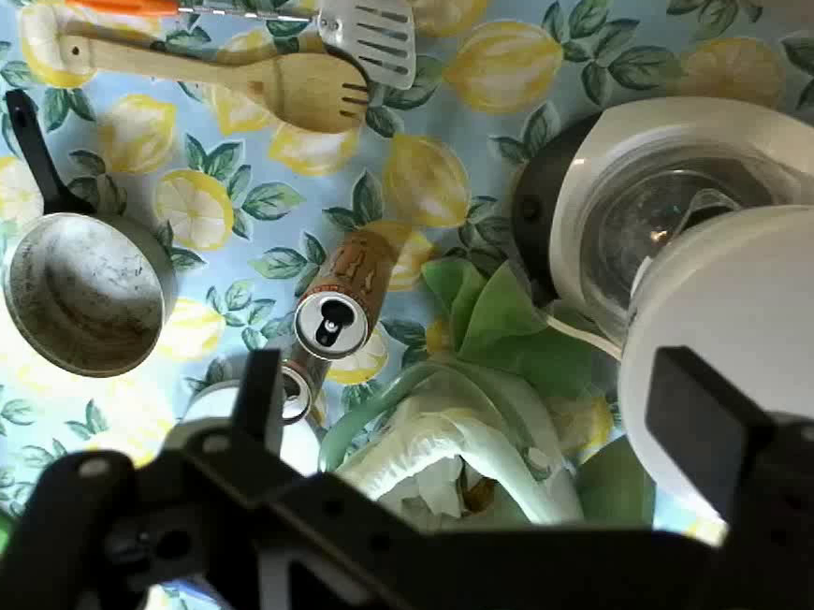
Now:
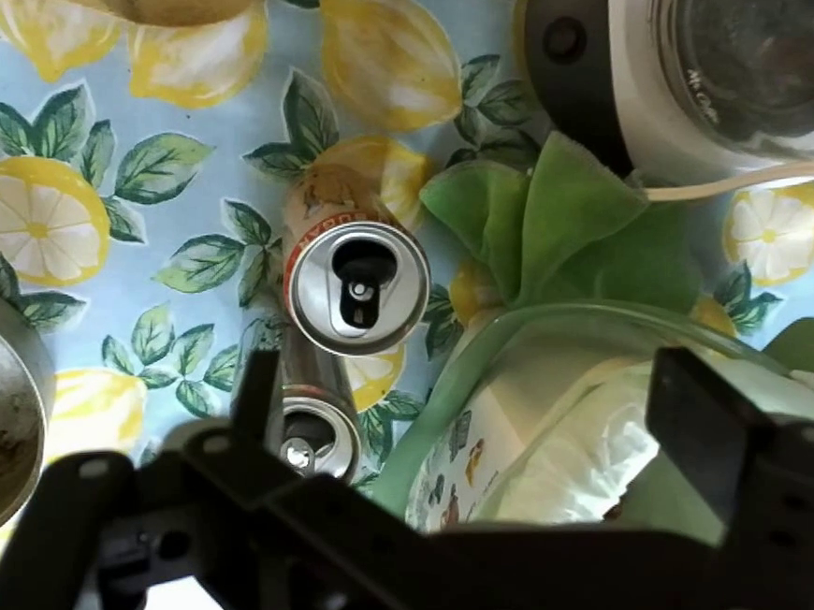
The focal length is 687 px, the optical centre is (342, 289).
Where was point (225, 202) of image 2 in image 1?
[303, 232]
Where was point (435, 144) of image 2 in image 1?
[442, 239]
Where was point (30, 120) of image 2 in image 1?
[207, 152]
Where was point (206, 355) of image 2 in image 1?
[266, 317]
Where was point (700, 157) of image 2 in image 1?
[593, 308]
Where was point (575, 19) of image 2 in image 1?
[539, 199]
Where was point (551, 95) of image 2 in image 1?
[519, 235]
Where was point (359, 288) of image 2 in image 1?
[331, 324]
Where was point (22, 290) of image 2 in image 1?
[174, 244]
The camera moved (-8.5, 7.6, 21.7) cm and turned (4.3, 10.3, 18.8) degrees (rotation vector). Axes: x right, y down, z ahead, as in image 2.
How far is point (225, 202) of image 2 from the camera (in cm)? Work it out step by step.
Same point in image 1: (303, 232)
Lens distortion: small
Without the rotation = (303, 232) rotated by (-4.3, -10.3, -18.8) degrees = (170, 319)
Disparity in y = 319 - 202 = 117 px
Pixels from centre = 319 - 289 = 30 px
Depth = (focal length * move down - pixels from centre * move ahead) / disparity = (687 * 7.6 - 30 * 21.7) / 117 = (5221.2 - 651) / 117 = 4570.2 / 117 = 39.1 cm
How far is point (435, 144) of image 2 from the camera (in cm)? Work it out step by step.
Same point in image 1: (442, 239)
Lens distortion: small
Without the rotation = (442, 239) rotated by (-4.3, -10.3, -18.8) degrees = (307, 281)
Disparity in y = 281 - 144 = 137 px
Pixels from centre = 281 - 289 = -8 px
Depth = (focal length * move down - pixels from centre * move ahead) / disparity = (687 * 7.6 - (-8) * 21.7) / 137 = (5221.2 - (-173.6)) / 137 = 5394.8 / 137 = 39.4 cm
